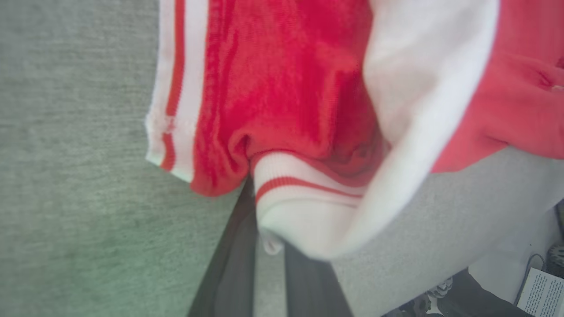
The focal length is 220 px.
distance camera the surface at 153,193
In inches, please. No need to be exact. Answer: 3 inches
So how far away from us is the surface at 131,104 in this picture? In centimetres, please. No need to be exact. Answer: 8 centimetres
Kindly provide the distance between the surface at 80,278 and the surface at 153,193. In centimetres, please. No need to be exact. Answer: 4 centimetres
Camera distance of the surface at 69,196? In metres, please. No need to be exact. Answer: 0.07 metres
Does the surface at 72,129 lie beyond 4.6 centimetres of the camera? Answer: yes
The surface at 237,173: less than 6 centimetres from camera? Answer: no
